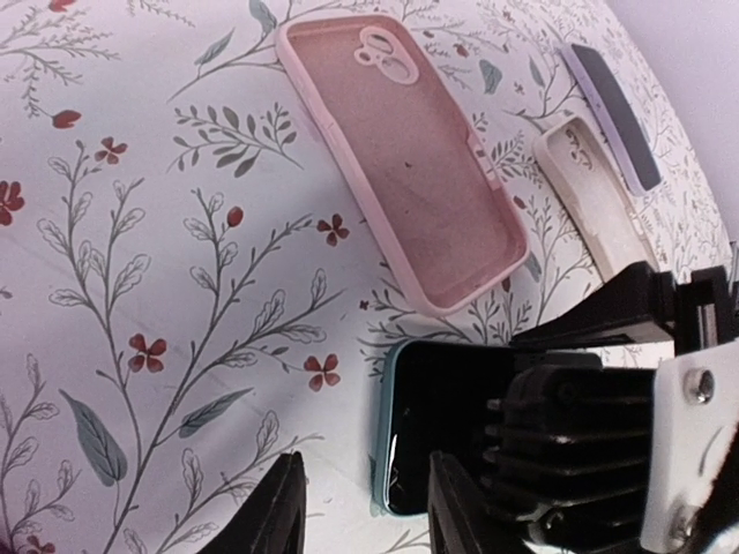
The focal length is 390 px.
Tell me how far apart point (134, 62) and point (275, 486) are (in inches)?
6.48

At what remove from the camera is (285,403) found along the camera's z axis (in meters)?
0.131

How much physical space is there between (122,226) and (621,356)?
0.943 feet

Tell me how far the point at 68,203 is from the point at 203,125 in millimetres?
60

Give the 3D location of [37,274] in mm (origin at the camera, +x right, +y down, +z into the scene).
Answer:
(-112, 1, 102)

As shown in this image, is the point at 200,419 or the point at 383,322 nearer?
the point at 200,419

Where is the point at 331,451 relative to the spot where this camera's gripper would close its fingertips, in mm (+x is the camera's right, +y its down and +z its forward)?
(-13, 14, 40)

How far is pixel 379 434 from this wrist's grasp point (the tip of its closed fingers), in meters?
0.049

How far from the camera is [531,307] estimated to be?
7.56 inches

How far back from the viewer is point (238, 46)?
15.2cm

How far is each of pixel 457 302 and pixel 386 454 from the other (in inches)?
2.74

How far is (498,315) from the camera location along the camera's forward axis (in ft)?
0.592

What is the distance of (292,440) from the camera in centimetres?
12.9

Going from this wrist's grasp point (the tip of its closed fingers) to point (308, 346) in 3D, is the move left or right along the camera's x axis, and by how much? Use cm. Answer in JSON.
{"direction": "left", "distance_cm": 2.1}

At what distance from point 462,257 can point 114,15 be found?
0.199 metres

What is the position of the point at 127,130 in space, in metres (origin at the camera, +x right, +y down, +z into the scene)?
(-0.091, -0.054, 0.125)

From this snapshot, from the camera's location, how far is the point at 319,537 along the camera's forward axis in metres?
0.124

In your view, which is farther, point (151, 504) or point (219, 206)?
point (219, 206)

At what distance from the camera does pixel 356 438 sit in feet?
0.455

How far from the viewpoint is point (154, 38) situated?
0.136 m

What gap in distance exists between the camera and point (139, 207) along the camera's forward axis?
12.3 cm

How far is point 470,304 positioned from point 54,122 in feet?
0.634

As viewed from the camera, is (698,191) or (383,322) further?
(698,191)

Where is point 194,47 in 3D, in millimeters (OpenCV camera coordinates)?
(-75, -98, 143)

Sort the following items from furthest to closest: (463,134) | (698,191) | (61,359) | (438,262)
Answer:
(698,191), (463,134), (438,262), (61,359)

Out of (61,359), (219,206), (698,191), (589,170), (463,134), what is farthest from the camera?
(698,191)

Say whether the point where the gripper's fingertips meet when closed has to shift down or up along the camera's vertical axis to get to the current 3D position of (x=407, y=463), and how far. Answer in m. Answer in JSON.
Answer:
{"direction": "down", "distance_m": 0.021}
